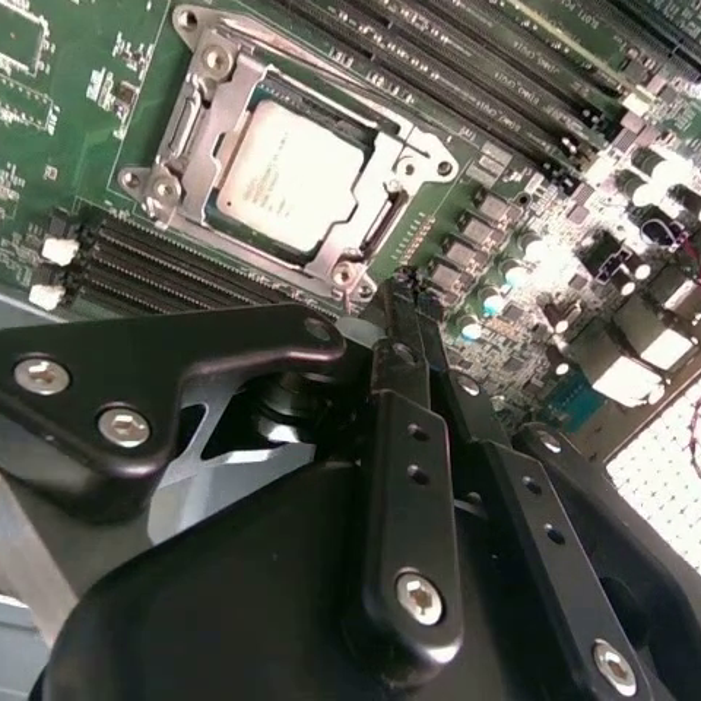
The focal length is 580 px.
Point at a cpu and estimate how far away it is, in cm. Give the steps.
Position in the image: (289, 161)
Endpoints: (236, 153), (351, 212)
Span in the image = √((351 - 236)² + (212 - 153)²) = 129 px
Real span ≈ 4.3 cm
Distance = focal length · real span / span in the image = 580 · 4.3 / 129 = 19.3 cm
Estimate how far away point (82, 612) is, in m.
0.056
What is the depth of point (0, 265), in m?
0.218
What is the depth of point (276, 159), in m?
0.191
